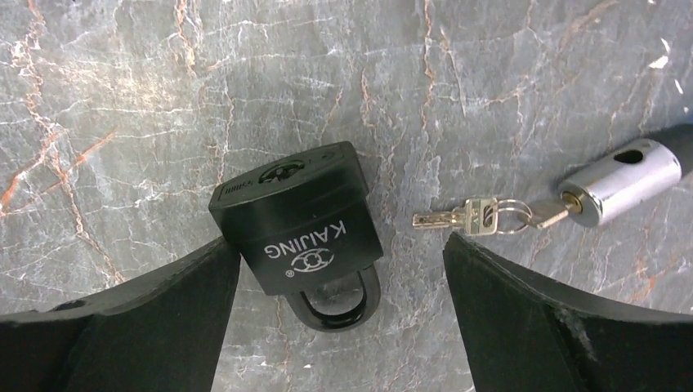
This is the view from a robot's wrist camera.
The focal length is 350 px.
**Question:** Estimate the left/right move needed to align the gripper with the black KAIJING padlock located at <298, 220>. Reply in plain English.
**Answer:** For the black KAIJING padlock located at <298, 220>: 0.6in to the left.

